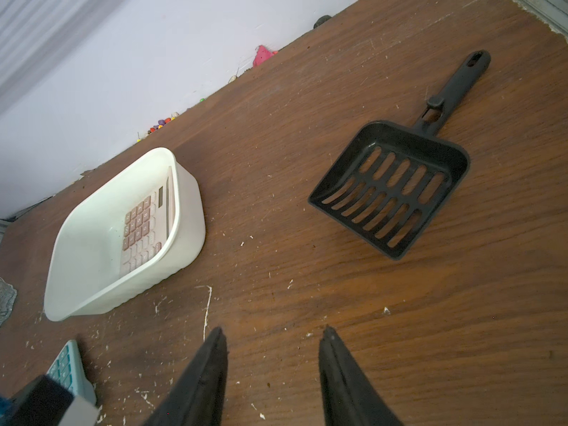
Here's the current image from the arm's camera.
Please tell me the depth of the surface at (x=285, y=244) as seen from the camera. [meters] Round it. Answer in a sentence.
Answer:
The camera is separated from the surface at (x=285, y=244) by 0.27 m.
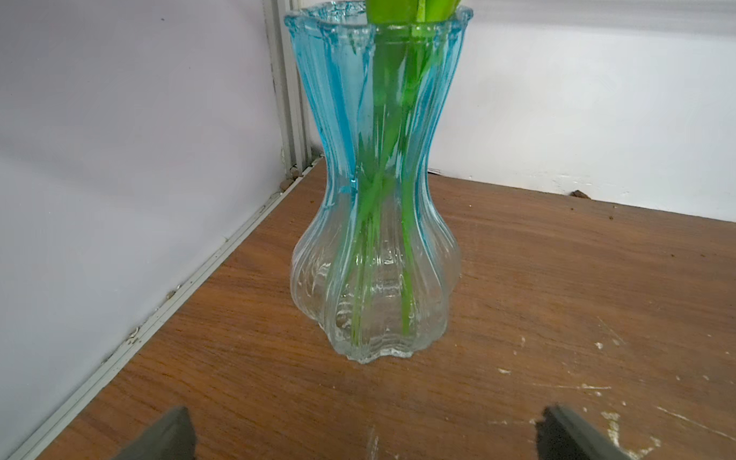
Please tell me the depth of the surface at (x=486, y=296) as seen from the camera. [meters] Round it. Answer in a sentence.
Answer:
The camera is separated from the surface at (x=486, y=296) by 0.30 m.
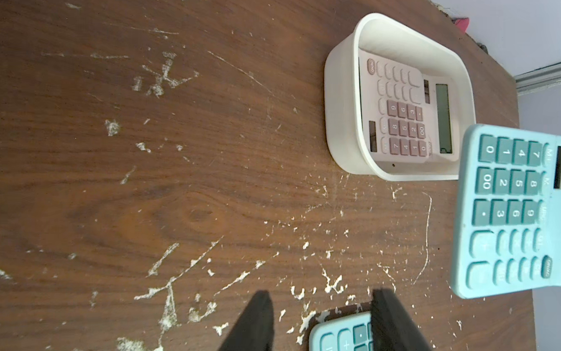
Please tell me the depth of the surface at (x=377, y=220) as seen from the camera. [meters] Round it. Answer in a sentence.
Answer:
The camera is separated from the surface at (x=377, y=220) by 0.34 m.
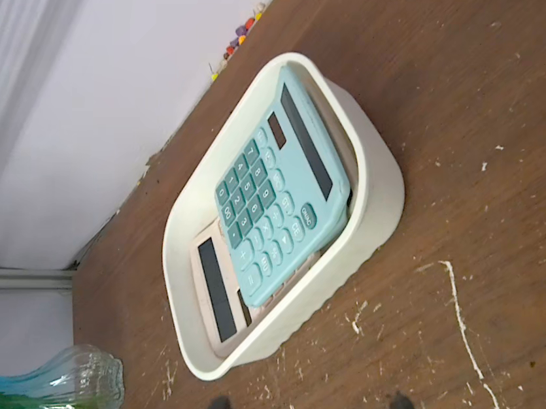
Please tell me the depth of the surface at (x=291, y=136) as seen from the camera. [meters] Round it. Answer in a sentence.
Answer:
The camera is separated from the surface at (x=291, y=136) by 0.33 m.
